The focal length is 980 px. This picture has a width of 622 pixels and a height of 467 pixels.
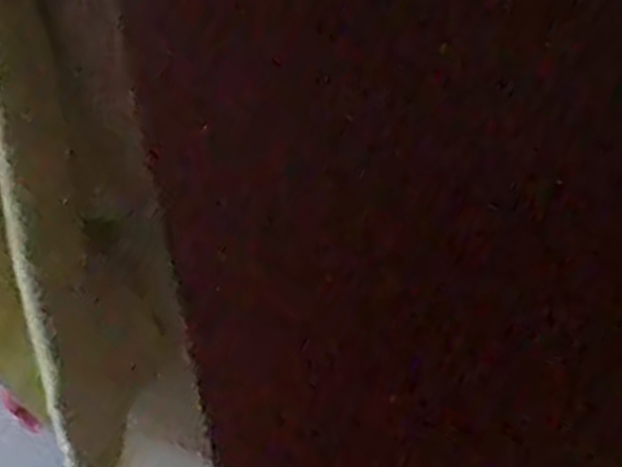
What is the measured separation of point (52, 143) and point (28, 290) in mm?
110

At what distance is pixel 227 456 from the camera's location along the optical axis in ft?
1.911

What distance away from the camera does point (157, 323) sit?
2.692ft

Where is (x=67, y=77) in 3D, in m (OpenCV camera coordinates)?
(-0.172, -0.111, 0.704)

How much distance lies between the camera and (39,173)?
738 mm

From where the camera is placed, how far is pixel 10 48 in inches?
27.33

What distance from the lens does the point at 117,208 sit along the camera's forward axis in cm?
76.1

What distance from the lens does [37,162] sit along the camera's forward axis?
0.731 meters

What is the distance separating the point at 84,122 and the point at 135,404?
0.842 ft

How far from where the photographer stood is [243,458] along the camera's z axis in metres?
0.576

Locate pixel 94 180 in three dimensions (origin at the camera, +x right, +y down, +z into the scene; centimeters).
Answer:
(-16.2, -4.0, 74.6)

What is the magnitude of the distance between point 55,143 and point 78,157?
0.019 m

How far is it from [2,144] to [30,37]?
0.268ft

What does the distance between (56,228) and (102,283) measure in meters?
0.058

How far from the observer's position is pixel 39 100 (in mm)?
709

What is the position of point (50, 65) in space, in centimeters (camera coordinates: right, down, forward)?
(-18.3, -11.9, 69.8)

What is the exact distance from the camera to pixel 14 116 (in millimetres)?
711
